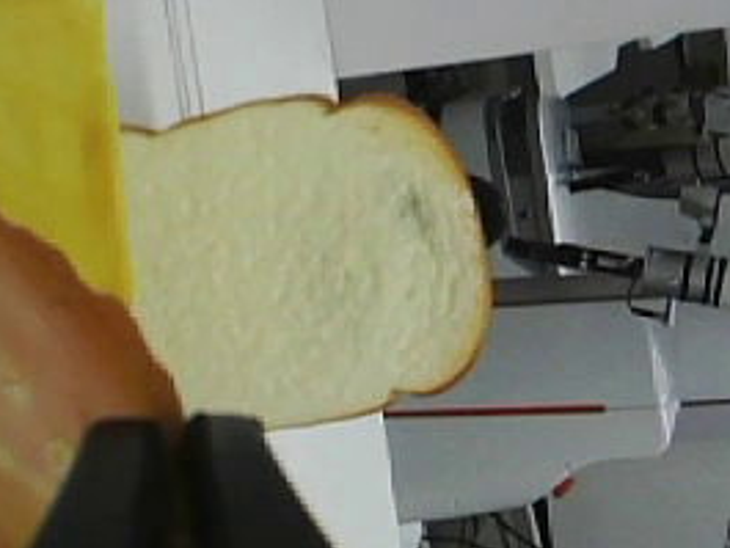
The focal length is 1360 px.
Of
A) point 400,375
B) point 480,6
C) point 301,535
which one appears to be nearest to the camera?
point 301,535

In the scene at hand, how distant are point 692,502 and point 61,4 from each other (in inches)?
130.75

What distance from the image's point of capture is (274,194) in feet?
1.357

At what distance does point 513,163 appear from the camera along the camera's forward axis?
10.387ft

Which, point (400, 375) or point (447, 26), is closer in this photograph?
point (400, 375)

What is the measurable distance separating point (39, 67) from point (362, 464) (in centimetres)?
43.0

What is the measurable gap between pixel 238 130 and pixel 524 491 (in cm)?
153.3

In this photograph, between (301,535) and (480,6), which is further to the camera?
(480,6)

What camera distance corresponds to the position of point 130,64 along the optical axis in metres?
0.489

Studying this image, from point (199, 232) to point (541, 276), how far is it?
1.508 m

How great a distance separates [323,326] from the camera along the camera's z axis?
419 mm

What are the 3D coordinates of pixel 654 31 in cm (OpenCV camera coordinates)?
(13.6, -11.6, 67.1)

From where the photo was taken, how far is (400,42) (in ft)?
2.308

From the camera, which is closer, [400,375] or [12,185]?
[12,185]

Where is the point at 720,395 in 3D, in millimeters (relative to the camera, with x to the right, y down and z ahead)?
(423, 142, 1760)

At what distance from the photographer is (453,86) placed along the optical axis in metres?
3.243

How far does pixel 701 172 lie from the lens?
2254 millimetres

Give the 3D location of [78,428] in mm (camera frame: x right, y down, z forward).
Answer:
(-26, 14, 123)

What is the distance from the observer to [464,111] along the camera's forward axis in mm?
3235

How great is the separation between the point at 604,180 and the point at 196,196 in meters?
2.656

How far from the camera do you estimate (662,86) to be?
3.481 metres

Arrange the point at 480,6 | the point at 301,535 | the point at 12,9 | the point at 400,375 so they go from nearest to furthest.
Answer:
the point at 301,535, the point at 12,9, the point at 400,375, the point at 480,6

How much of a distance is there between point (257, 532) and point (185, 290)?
32.5 cm
